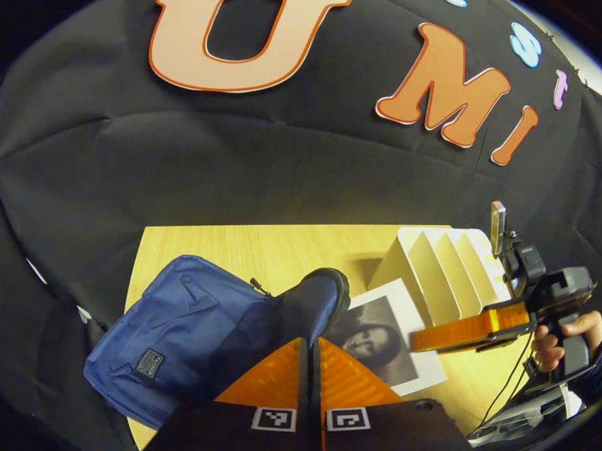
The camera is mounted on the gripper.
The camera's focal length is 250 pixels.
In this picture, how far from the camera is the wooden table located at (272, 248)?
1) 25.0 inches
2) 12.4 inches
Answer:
1
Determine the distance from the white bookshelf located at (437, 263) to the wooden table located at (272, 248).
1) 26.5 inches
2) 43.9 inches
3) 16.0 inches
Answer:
3
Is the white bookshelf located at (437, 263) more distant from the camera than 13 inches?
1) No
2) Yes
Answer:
2
